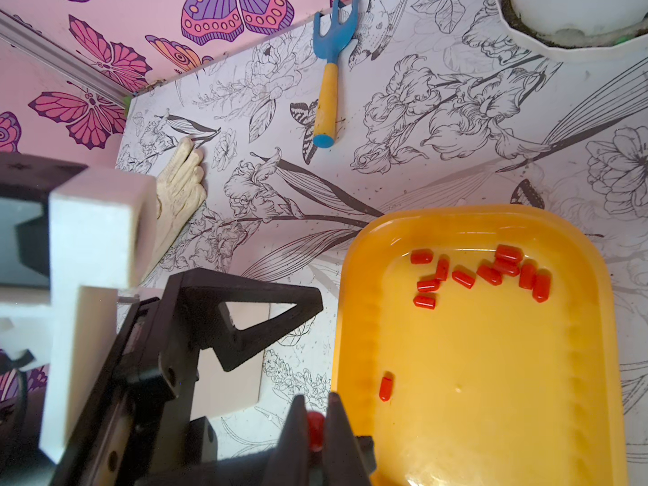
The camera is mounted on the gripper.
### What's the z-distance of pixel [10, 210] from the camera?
76 millimeters.

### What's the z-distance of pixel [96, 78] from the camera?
661 millimeters.

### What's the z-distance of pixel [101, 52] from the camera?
602 millimeters.

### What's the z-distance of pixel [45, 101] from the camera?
602 millimeters.

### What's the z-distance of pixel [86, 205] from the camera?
80 millimeters.

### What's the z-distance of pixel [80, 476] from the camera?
96 millimeters.

